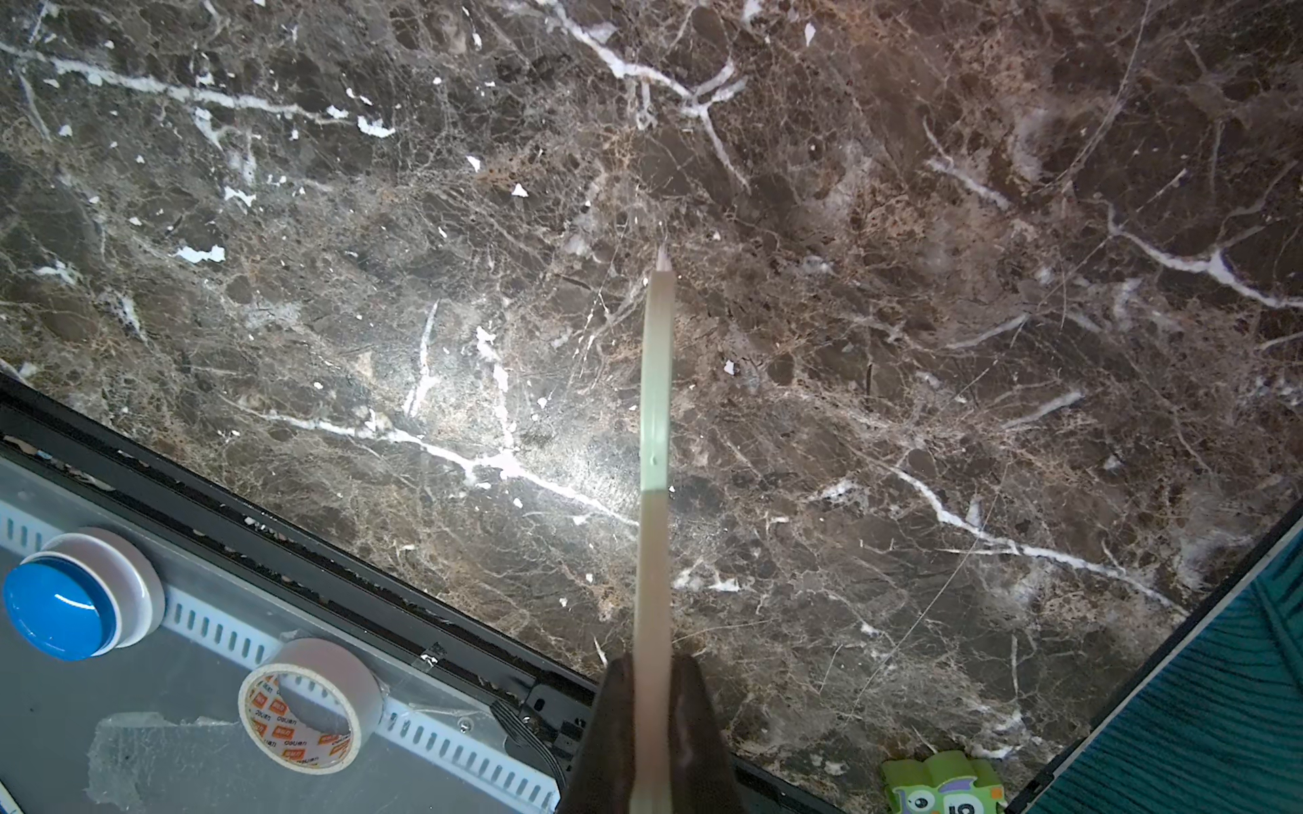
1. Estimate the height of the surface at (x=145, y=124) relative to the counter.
about 0.00m
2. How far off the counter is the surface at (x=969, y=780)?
about 0.02m
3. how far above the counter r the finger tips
about 0.19m
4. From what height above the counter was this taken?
about 0.27m
